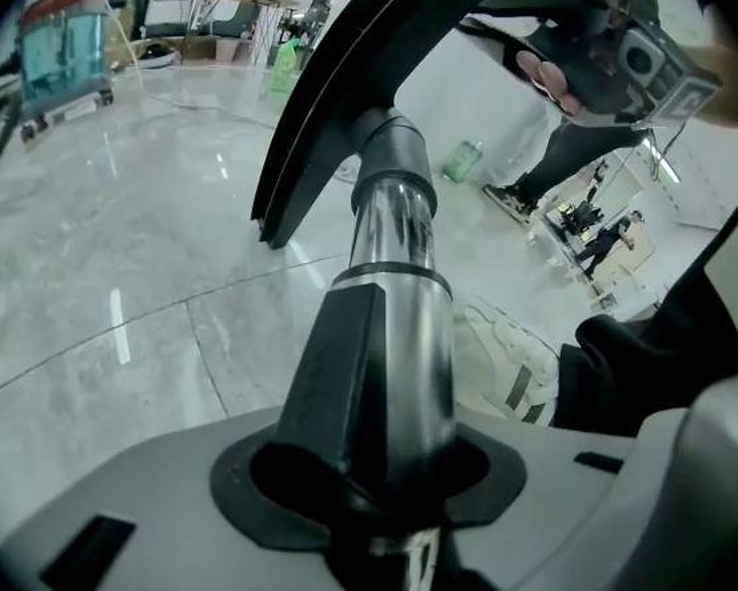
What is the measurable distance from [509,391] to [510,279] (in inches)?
15.22

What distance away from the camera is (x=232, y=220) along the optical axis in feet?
0.62

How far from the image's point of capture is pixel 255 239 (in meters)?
0.19

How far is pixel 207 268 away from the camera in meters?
0.15

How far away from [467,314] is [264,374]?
0.18 metres

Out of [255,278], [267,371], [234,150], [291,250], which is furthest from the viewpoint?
[234,150]

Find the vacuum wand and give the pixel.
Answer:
[391, 311]

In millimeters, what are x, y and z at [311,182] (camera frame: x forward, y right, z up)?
(137, -43, 84)

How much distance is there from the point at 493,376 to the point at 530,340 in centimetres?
5.6

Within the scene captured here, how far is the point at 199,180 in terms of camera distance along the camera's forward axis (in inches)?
7.67

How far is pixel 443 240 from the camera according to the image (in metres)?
0.37

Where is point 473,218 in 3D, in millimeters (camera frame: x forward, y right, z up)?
(559, 318, 240)

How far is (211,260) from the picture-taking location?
0.16 meters

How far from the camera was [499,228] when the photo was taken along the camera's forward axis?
2.150 feet

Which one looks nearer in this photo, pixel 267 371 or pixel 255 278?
pixel 267 371

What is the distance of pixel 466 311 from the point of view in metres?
0.17

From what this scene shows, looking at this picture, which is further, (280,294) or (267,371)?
(280,294)

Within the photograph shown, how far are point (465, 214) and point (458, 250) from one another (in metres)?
0.24

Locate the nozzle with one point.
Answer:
[347, 84]
